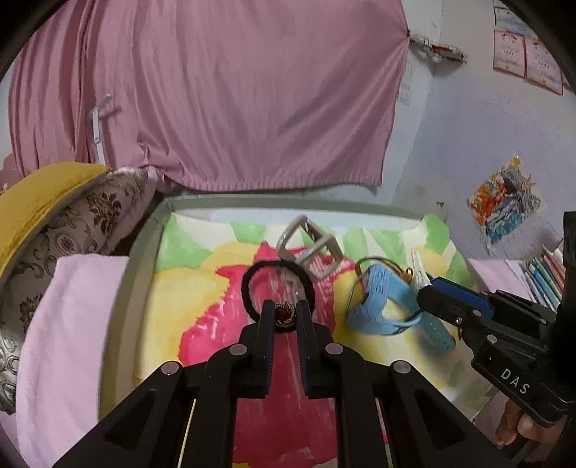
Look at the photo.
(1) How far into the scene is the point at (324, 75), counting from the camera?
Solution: about 76.7 cm
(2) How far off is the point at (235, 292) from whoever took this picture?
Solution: about 17.3 cm
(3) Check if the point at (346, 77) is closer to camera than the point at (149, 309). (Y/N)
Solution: N
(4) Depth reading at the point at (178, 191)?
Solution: about 106.8 cm
